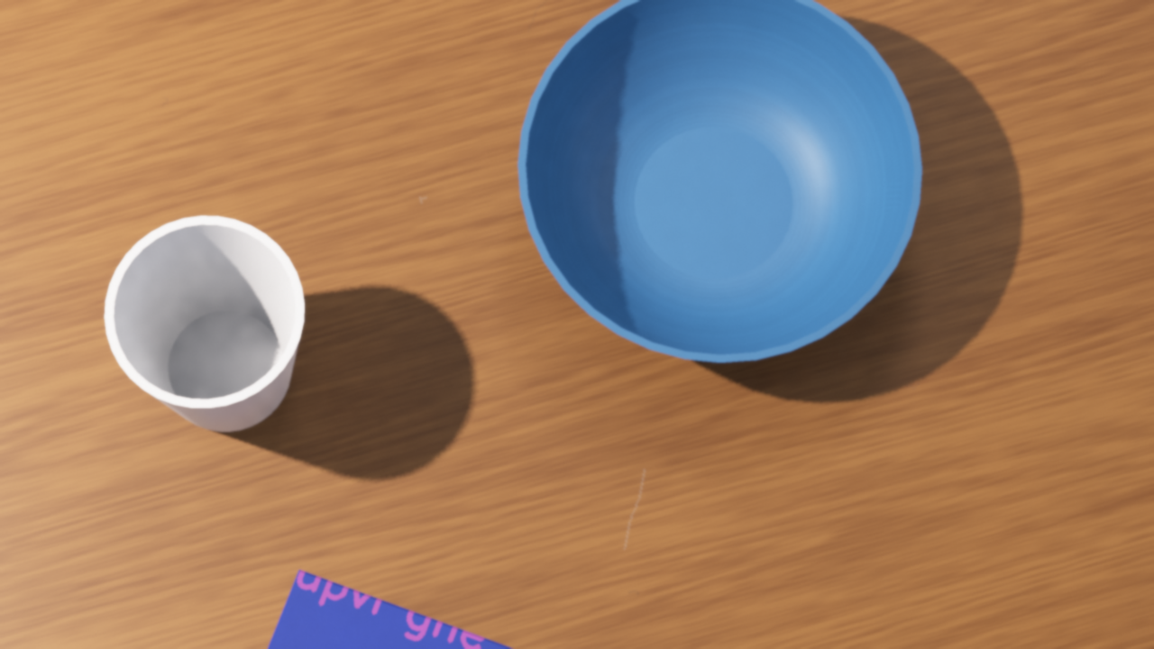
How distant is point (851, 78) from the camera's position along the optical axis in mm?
1265

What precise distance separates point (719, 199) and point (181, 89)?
222 mm

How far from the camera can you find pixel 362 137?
1.291m

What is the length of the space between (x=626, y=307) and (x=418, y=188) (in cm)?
10.2

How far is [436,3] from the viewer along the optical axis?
130.7 centimetres

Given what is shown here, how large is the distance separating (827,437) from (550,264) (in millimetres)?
133

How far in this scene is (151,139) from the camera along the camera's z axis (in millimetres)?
1290

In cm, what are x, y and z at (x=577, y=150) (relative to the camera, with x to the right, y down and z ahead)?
(0.0, -6.9, 127.1)

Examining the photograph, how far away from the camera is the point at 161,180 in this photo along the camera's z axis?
1286 mm

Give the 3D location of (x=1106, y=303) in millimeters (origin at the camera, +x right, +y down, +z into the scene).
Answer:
(211, -8, 1276)

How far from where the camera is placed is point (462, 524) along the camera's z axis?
1250 millimetres

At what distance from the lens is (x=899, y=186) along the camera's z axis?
1248 millimetres

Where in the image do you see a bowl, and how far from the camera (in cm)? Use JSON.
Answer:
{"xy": [719, 174], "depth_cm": 128.5}

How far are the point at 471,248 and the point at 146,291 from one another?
139 mm

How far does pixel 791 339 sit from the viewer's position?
1230mm
